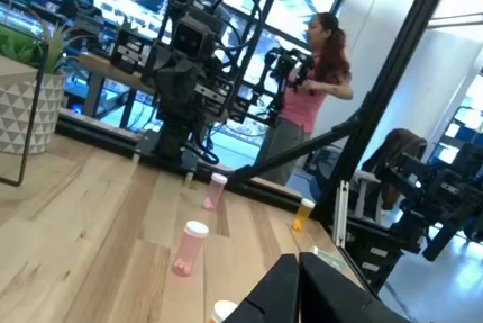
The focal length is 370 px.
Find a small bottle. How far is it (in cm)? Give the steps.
Position in the image: (196, 229)
Opposite edges: (182, 276), (199, 222)
Size in pixels = sqrt((199 - 182)^2 + (276 - 222)^2) = 57 px
Physical size: about 6.8 cm
Depth = focal length * physical size / size in pixels = 370 * 6.8 / 57 = 44.1 cm
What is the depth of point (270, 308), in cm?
7.0
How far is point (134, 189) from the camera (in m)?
0.59
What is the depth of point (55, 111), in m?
0.56
